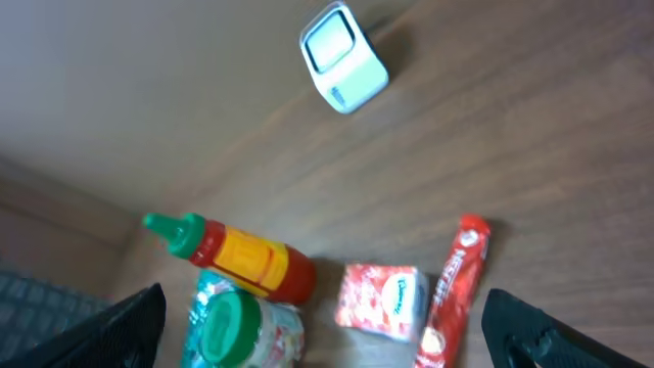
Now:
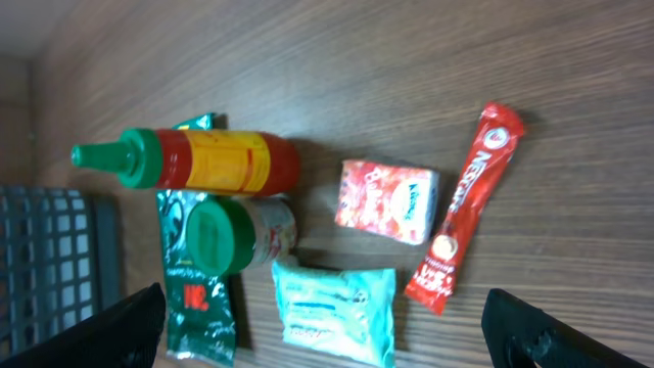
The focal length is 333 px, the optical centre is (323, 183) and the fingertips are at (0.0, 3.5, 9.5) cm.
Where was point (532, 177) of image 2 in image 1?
[508, 272]
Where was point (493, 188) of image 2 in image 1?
[474, 284]
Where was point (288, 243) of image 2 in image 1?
[293, 352]
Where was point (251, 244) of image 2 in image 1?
[254, 331]
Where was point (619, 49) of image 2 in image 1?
[552, 170]
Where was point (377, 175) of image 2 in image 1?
[372, 273]
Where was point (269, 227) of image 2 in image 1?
[276, 325]
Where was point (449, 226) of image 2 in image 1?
[435, 320]
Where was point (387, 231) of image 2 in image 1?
[379, 326]
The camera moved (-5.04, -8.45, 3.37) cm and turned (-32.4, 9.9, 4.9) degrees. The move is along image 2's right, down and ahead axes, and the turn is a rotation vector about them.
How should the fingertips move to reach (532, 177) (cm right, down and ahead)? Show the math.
Match in image 1: (508, 272)
Lens distortion: small
Without the rotation = (508, 272) rotated by (32.4, -9.9, -4.9) degrees = (440, 65)
Disparity in y = 65 − 177 = -112 px
Pixels from centre = 65 − 183 = -118 px
Depth = (focal length × move down − pixels from centre × move ahead) / disparity = (333 × (-8.45) − (-118) × 3.37) / (-112) = (-2813.85 − (-397.66)) / (-112) = -2416.19 / (-112) = 21.6 cm
Right of the camera ≈ 13.8 cm
Down from the camera ≈ -0.4 cm
From the fingertips = (right, down, depth) − fingertips = (13.8, -0.4, 21.6) − (0.0, 3.5, 9.5) = (13.8, -3.9, 12.1) cm
Between the fingers? no
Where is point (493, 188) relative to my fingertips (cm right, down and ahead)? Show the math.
Match in image 1: (474, 284)
Lens distortion: small
Without the rotation = (474, 284) rotated by (32.4, -9.9, -4.9) degrees = (408, 80)
Disparity in y = 80 − 188 = -108 px
Pixels from centre = 80 − 183 = -103 px
Depth = (focal length × move down − pixels from centre × move ahead) / disparity = (333 × (-8.45) − (-103) × 3.37) / (-108) = (-2813.85 − (-347.11)) / (-108) = -2466.74 / (-108) = 22.8 cm
Right of the camera = (x − centre x) × depth / focal length = (493 − 323) × 22.8 / 333 = 11.6 cm
Down from the camera = (y − centre y) × depth / focal length = (188 − 183) × 22.8 / 333 = 0.3 cm
From the fingertips = (right, down, depth) − fingertips = (11.6, 0.3, 22.8) − (0.0, 3.5, 9.5) = (11.6, -3.2, 13.3) cm
Between the fingers? no
